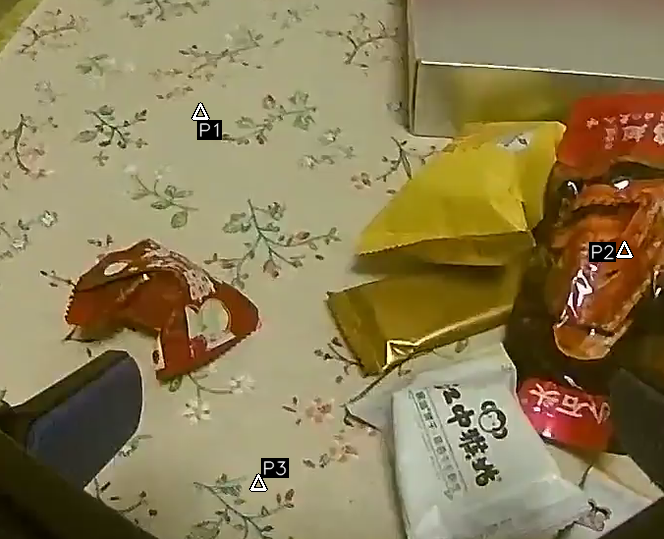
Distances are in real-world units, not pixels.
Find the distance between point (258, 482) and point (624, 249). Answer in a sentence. I'd say 15.4 cm.
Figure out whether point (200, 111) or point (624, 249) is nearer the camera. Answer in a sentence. It's point (624, 249).
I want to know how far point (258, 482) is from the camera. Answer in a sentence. Point (258, 482) sits about 24.7 cm away.
